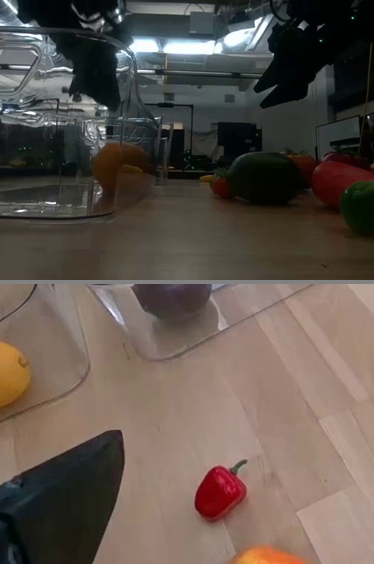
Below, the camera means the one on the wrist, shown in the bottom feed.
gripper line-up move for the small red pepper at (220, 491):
Left 0.9cm, down 9.5cm.
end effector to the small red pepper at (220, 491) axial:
10.7cm.
